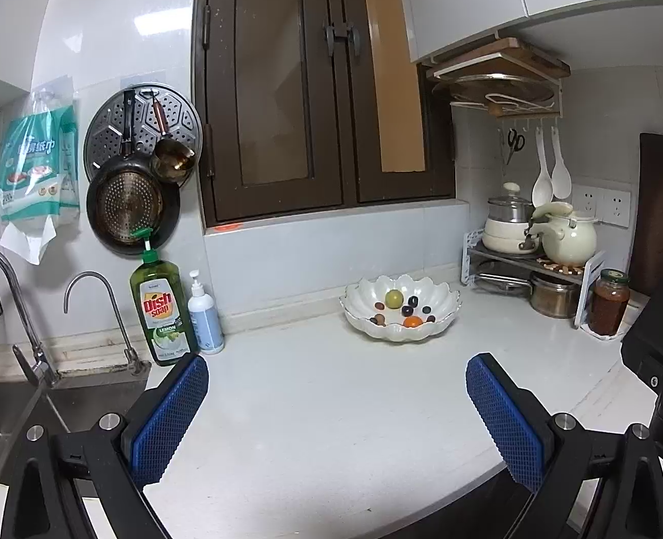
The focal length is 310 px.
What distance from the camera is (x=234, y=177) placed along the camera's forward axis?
72.9cm

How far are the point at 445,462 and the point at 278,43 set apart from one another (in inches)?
37.86

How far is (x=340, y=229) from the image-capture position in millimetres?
789

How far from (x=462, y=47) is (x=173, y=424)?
828 millimetres

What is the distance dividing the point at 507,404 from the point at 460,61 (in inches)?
30.21

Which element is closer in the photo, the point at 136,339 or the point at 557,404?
the point at 557,404

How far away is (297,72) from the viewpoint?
708mm

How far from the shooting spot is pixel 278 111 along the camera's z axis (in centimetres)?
72.6

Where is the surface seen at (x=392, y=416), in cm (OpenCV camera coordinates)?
(9.4, 23.0, 44.9)

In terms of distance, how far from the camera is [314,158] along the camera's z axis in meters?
0.78

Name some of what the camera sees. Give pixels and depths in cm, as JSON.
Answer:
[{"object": "green dish-soap bottle", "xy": [162, 312], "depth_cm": 57.3}, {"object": "yellow-green fruit", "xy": [394, 298], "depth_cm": 78.4}, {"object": "white pump bottle", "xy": [203, 314], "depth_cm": 62.0}, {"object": "white scalloped bowl", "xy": [445, 302], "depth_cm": 73.9}]

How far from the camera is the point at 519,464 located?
0.211 ft

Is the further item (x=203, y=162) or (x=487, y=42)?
(x=203, y=162)

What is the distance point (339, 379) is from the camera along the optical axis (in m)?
0.55

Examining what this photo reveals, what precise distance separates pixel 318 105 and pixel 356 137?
0.14 meters

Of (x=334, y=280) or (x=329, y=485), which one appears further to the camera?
(x=334, y=280)

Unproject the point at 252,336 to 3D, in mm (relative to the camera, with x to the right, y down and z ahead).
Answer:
(-191, 162, 730)

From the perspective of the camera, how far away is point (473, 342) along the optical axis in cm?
61.9
